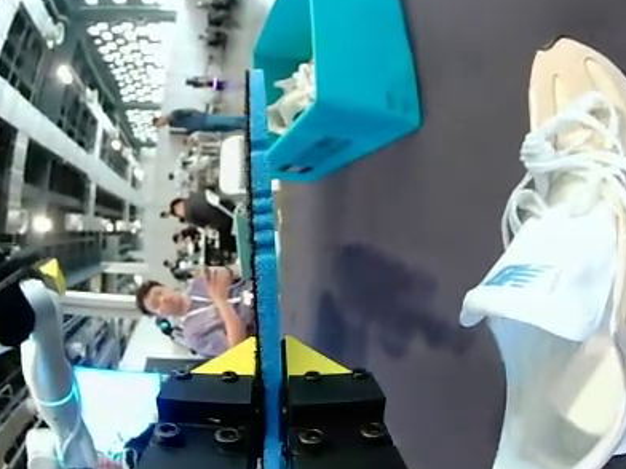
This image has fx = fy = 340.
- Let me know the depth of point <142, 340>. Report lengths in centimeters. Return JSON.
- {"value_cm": 513.2}
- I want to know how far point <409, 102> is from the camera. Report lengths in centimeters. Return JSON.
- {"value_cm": 36.6}
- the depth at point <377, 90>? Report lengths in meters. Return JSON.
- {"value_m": 0.348}
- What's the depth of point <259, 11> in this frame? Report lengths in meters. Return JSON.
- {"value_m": 4.361}
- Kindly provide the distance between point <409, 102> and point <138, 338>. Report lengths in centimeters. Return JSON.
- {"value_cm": 615.4}
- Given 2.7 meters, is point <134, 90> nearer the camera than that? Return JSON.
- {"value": false}
